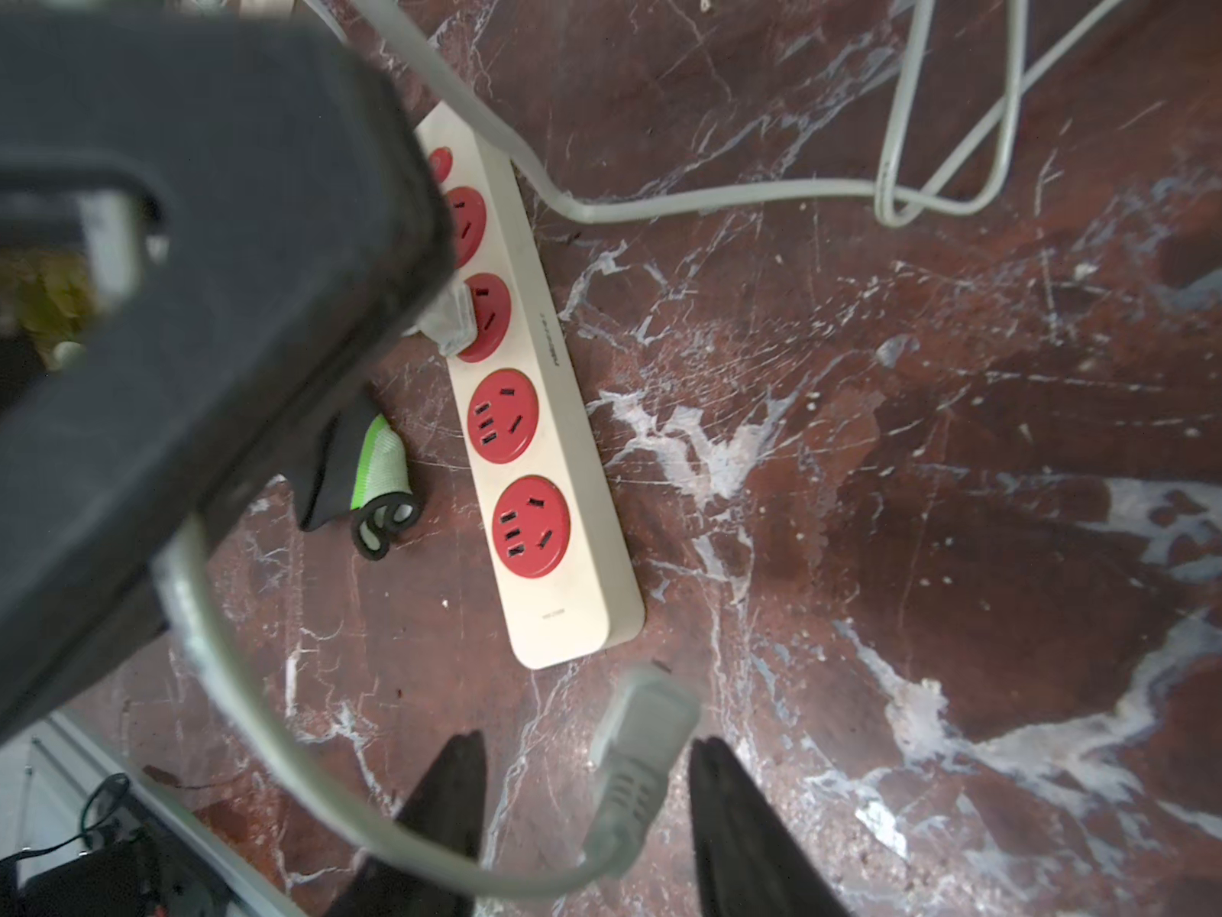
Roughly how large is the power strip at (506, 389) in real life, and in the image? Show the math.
Actual size ≈ 24.6 cm
Opposite edges: (425, 118), (586, 654)
Size in pixels = √((586 - 425)² + (654 - 118)²) = 560 px
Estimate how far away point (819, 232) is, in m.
0.183
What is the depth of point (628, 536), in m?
0.211
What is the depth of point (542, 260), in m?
0.248
